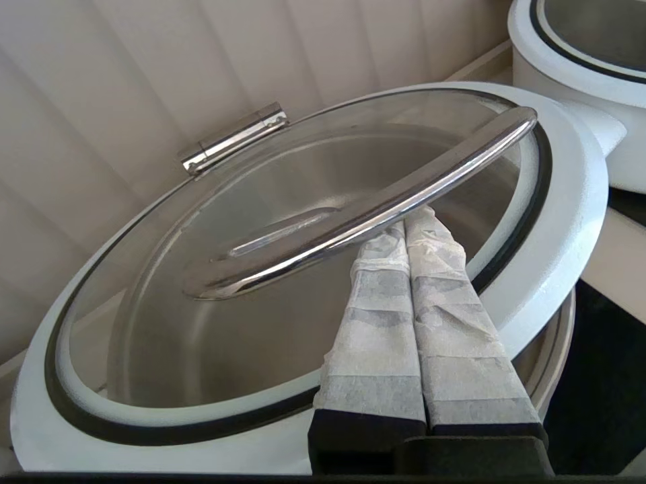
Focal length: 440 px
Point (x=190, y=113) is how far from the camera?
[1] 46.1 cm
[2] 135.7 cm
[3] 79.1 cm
1
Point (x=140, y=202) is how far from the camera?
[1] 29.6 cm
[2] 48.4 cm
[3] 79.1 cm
2
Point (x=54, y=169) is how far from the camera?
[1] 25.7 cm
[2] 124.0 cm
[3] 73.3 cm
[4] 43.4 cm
4
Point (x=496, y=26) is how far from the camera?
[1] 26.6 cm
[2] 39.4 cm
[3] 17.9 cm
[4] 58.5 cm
4
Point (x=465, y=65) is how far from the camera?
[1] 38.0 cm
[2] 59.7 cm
2
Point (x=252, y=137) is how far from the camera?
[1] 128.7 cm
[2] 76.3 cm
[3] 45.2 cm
3
